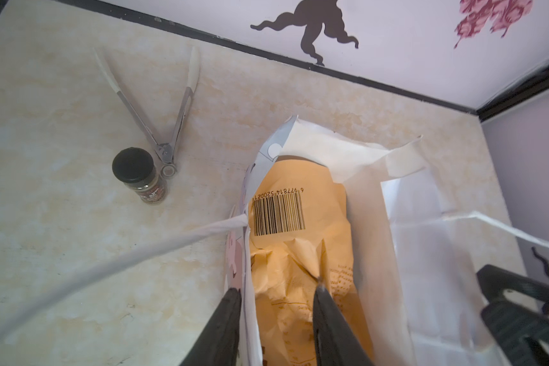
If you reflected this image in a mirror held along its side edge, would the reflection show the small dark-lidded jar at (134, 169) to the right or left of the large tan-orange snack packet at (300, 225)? right
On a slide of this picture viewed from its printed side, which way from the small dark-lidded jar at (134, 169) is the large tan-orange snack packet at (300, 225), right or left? right
